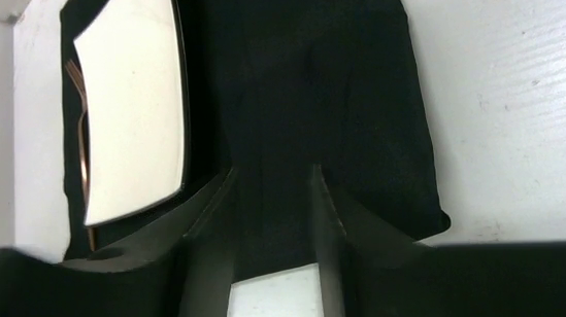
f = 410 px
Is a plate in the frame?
yes
